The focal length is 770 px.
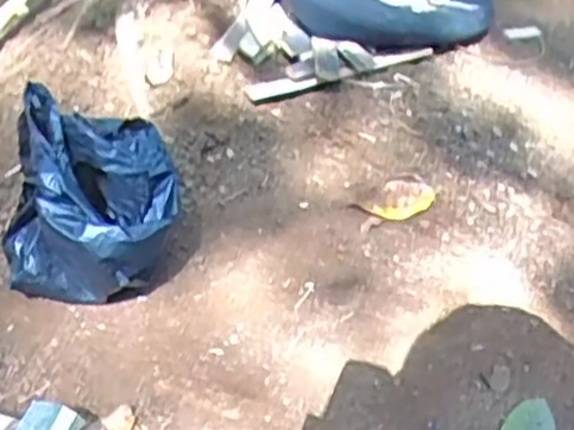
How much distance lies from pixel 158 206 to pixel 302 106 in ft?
1.020

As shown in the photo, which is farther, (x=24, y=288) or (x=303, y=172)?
(x=303, y=172)

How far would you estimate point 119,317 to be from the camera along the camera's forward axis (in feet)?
2.421

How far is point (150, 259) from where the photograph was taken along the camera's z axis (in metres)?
0.697

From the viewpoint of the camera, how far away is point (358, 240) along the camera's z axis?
2.660 ft

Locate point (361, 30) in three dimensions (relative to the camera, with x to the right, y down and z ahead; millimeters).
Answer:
(97, -240, 1000)

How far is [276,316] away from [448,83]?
1.486 feet

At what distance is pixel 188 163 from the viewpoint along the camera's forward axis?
0.873 meters

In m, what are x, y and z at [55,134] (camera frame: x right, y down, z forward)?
(-0.208, -0.072, 0.698)

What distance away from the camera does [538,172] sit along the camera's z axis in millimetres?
936

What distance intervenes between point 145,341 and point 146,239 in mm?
104

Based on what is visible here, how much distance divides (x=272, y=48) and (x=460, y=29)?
0.260 m

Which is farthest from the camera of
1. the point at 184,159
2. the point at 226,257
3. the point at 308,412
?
the point at 184,159

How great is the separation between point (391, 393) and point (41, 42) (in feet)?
2.208

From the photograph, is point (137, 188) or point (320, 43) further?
point (320, 43)

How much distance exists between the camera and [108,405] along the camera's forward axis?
0.665 m

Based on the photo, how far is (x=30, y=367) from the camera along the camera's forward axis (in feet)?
2.249

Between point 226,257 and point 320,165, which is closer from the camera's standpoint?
point 226,257

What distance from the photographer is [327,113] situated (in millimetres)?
954

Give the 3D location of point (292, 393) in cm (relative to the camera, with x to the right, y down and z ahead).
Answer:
(0.5, 15.9, 68.5)

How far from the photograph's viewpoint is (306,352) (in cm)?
71.6

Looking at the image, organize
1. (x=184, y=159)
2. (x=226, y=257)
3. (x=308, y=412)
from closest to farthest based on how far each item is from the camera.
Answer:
(x=308, y=412) < (x=226, y=257) < (x=184, y=159)

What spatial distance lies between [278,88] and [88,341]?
0.406 meters
